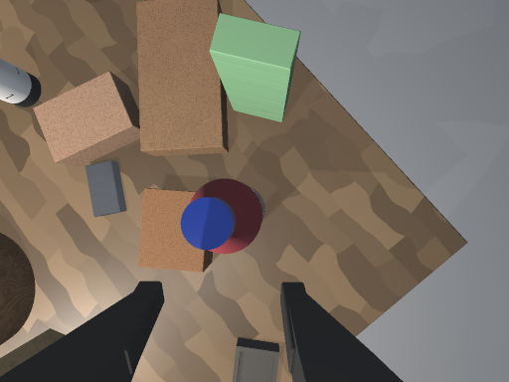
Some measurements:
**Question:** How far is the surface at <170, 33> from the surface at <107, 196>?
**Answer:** 218 millimeters

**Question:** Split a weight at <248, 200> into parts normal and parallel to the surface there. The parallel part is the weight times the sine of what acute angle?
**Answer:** 66 degrees

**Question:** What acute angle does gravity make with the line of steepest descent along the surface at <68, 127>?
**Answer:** 90 degrees

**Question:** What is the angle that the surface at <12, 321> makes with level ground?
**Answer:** 84 degrees

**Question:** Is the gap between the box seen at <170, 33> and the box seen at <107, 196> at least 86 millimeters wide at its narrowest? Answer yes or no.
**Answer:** no

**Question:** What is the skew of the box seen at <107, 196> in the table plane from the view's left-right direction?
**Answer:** 79 degrees

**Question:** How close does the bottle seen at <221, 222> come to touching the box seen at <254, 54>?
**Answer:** 94 millimeters

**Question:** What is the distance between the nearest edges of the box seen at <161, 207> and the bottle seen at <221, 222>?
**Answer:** 4 millimeters

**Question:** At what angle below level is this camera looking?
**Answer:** 86 degrees

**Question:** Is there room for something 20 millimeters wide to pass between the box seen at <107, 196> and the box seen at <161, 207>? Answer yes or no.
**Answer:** yes

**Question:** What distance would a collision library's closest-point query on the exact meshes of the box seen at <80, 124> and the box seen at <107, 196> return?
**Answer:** 9 millimeters

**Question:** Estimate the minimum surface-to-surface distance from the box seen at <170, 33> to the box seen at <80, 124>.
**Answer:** 8 millimeters

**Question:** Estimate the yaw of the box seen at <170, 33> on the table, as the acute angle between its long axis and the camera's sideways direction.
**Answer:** 88 degrees

